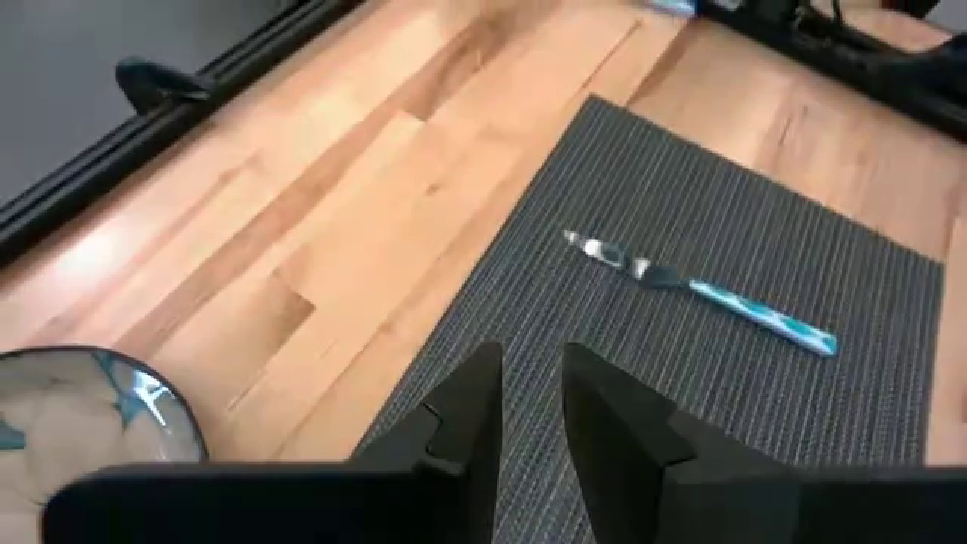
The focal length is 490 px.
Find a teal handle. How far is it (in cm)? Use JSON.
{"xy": [813, 339], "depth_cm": 39.4}
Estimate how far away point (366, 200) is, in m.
0.413
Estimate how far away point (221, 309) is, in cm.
36.0
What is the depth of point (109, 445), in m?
0.312
